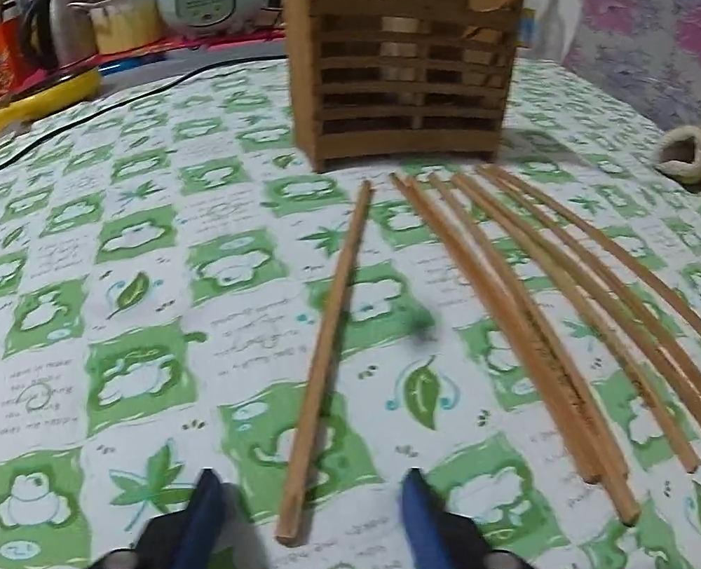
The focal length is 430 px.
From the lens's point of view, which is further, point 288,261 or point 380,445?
point 288,261

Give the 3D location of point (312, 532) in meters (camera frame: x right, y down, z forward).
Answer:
(-0.010, 0.067, 0.104)

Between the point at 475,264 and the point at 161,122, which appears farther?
the point at 161,122

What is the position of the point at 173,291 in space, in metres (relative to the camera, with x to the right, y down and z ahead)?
(-0.076, 0.001, 0.176)

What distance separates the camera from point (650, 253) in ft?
0.771

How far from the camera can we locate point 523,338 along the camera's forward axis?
164mm

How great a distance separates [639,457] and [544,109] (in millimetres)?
420

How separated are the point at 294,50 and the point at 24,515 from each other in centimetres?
28.5

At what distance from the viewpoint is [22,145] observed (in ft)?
1.215

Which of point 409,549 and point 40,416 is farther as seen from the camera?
point 40,416

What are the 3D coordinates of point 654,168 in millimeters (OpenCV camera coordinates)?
(319, -140, 364)

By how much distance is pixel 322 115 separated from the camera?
24.7 centimetres

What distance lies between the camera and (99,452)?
0.115 m

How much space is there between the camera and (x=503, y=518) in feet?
0.360

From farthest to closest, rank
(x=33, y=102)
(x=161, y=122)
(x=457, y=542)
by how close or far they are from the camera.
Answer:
(x=33, y=102), (x=161, y=122), (x=457, y=542)

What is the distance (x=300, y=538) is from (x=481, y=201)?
8.20 inches

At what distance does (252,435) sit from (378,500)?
0.146 ft

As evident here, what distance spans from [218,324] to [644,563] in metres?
0.180

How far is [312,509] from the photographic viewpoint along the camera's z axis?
0.109m

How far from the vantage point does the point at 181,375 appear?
0.143 meters

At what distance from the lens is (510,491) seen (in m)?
0.117

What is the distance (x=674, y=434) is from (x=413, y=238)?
0.153 m

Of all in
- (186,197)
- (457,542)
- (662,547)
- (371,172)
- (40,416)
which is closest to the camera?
(457,542)
